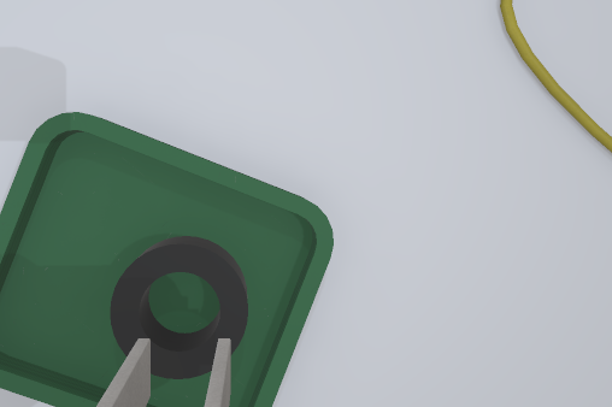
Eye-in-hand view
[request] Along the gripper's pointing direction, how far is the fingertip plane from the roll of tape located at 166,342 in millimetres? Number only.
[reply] 30
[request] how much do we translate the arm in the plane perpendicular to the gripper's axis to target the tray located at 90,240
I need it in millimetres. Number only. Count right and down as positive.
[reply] [-47, -35]
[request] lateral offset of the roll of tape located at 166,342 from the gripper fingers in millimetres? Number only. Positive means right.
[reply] -12
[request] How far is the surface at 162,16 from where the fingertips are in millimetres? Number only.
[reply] 143
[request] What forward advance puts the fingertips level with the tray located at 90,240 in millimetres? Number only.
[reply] 43
